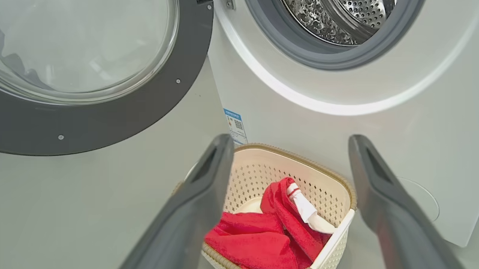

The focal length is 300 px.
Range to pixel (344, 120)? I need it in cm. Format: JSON {"answer_cm": 50.2}
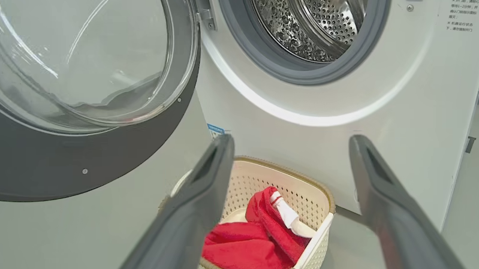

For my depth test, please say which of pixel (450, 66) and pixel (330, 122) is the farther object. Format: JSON {"answer": "pixel (330, 122)"}
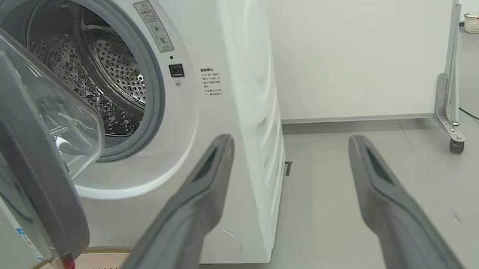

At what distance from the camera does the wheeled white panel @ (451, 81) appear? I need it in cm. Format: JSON {"answer_cm": 99.5}
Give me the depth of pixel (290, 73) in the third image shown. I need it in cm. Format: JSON {"answer_cm": 112.7}
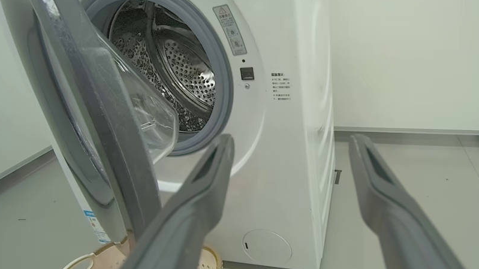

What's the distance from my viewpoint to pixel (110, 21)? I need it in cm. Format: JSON {"answer_cm": 62.5}
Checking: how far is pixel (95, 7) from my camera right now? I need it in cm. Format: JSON {"answer_cm": 55.2}
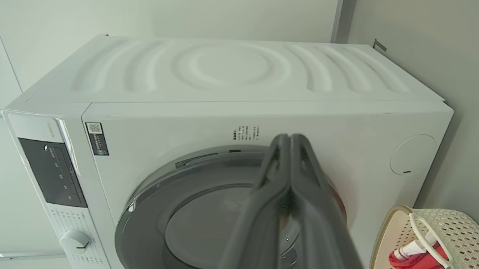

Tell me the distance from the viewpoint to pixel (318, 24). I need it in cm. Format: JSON {"answer_cm": 107.7}
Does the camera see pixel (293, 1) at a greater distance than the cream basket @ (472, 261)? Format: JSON {"answer": true}
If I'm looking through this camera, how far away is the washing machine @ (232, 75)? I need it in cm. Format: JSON {"answer_cm": 65.7}
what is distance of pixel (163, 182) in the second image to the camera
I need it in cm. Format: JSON {"answer_cm": 89.4}
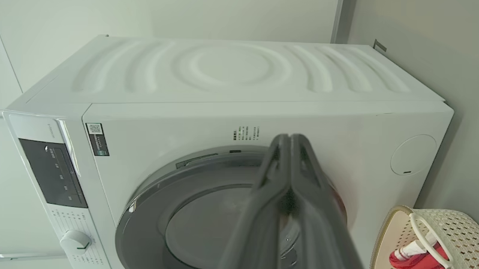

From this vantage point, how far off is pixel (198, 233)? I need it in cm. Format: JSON {"answer_cm": 68.8}
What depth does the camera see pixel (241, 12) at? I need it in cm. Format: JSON {"answer_cm": 106.9}
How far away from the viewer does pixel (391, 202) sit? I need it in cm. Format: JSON {"answer_cm": 63.6}
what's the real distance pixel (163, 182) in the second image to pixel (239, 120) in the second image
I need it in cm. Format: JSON {"answer_cm": 33.5}
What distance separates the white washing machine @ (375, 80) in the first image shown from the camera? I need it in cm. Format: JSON {"answer_cm": 44.6}
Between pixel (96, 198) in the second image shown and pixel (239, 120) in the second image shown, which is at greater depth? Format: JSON {"answer": "pixel (96, 198) in the second image shown"}
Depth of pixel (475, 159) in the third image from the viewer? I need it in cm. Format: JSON {"answer_cm": 85.6}
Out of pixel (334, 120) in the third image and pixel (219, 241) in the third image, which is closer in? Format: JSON {"answer": "pixel (219, 241) in the third image"}
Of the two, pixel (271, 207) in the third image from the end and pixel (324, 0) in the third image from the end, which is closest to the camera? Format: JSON {"answer": "pixel (271, 207) in the third image from the end"}
